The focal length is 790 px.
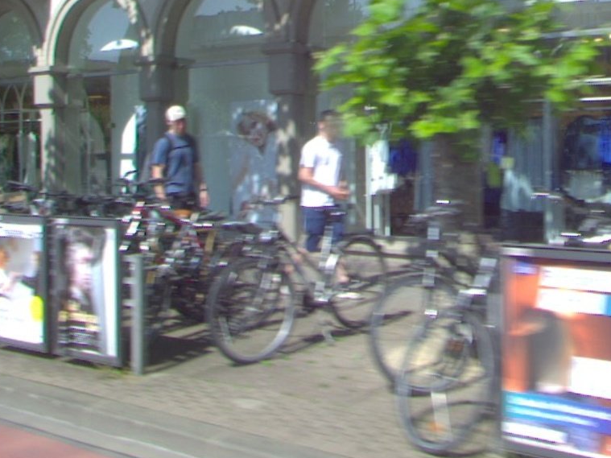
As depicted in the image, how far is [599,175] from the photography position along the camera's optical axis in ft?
29.9

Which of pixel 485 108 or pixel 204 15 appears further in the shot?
pixel 204 15

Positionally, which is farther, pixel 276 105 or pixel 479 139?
pixel 276 105

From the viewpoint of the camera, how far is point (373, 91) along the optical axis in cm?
496

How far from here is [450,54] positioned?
16.3 ft

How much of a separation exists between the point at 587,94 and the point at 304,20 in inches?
227

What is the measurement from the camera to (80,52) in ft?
44.8

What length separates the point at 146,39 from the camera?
11915 millimetres

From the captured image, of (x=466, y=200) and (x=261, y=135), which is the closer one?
(x=466, y=200)

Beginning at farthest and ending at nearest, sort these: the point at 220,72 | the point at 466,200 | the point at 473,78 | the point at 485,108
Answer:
the point at 220,72
the point at 466,200
the point at 485,108
the point at 473,78

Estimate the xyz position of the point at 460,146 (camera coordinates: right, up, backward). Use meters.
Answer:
(1.02, 0.52, -5.07)

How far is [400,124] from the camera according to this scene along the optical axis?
15.9 ft

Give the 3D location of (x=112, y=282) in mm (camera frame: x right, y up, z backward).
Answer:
(-1247, -326, -5491)

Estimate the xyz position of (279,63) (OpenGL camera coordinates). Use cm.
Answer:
(-33, 210, -1041)

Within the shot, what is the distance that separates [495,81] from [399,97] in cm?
76

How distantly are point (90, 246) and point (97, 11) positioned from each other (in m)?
8.75

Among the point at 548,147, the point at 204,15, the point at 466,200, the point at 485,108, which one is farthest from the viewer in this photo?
the point at 204,15

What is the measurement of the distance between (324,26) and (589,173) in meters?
4.01

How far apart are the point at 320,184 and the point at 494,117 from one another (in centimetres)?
299

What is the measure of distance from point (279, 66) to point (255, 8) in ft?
4.87

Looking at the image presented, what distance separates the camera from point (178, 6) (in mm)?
11628

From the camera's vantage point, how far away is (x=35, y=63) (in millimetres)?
14986

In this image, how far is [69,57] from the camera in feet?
44.3
